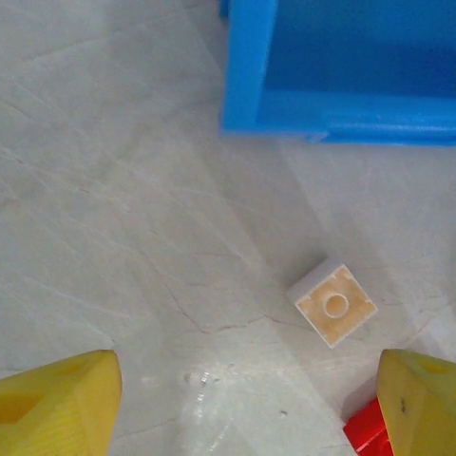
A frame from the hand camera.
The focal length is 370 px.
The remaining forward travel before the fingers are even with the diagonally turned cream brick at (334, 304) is 0.084m.
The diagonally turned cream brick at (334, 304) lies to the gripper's right.
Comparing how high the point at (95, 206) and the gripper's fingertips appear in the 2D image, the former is higher.
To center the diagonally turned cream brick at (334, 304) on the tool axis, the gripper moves 0.044m right and 0.044m down.
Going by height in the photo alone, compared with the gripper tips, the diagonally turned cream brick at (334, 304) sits higher.
